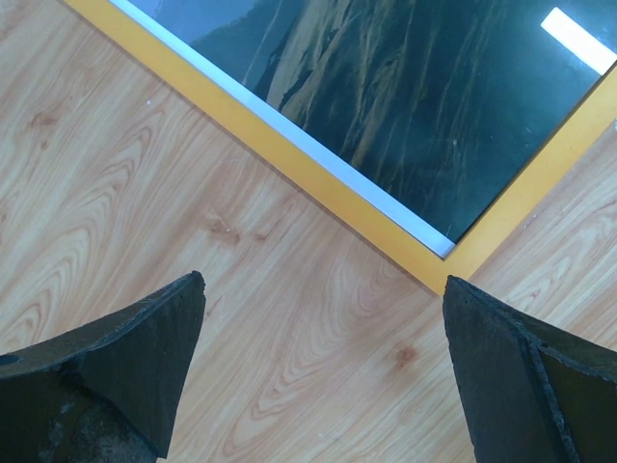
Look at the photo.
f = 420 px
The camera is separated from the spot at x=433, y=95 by 28cm.
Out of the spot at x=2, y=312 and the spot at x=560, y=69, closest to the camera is the spot at x=560, y=69.
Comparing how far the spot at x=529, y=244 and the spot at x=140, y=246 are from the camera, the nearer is the spot at x=529, y=244.
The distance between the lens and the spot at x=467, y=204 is 28cm.
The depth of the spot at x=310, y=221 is 31cm.
